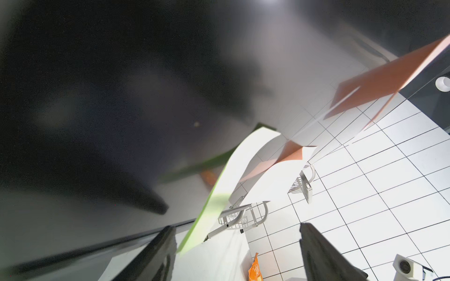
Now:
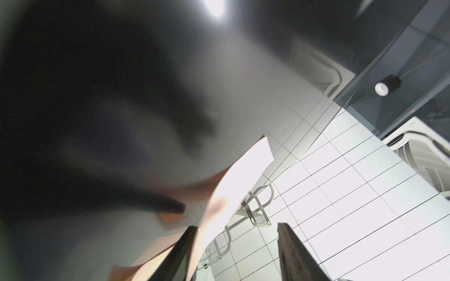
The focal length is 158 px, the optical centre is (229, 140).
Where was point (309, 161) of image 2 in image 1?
[356, 148]
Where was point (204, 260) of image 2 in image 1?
[241, 224]
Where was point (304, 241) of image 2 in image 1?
[342, 225]
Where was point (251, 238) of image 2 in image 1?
[284, 215]
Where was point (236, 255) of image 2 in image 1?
[268, 227]
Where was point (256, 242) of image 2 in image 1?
[289, 219]
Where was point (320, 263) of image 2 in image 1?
[358, 249]
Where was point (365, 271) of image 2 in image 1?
hidden
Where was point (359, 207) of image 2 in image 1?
[410, 199]
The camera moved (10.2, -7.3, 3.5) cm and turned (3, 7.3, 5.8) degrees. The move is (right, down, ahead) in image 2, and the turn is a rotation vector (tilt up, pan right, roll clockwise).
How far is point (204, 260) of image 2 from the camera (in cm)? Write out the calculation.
In image 1: (241, 224)
Lens distortion: small, but non-square pixels can throw off triangulation
Depth by eye ≈ 68.3 cm
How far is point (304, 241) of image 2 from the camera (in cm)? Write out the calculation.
In image 1: (342, 225)
Lens distortion: small, but non-square pixels can throw off triangulation
Depth by eye ≈ 65.1 cm
